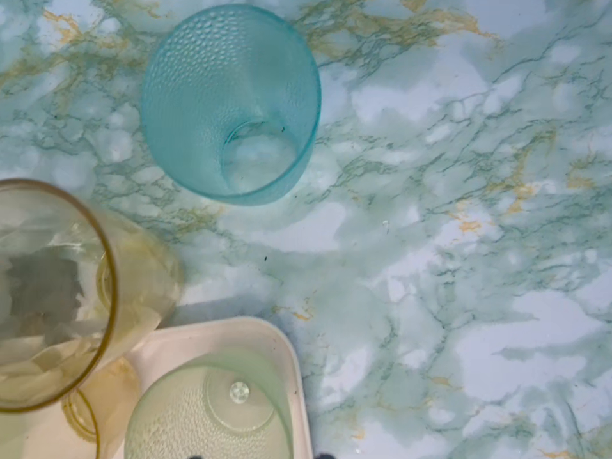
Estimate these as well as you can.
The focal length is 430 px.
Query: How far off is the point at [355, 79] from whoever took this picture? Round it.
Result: 12 inches.
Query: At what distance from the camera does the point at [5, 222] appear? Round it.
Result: 6 inches.
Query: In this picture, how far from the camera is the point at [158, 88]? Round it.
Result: 7 inches.
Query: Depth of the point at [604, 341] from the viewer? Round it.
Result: 11 inches.
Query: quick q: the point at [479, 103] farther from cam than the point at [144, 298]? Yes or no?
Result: Yes.
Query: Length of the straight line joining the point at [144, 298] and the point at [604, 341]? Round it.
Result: 11 inches.
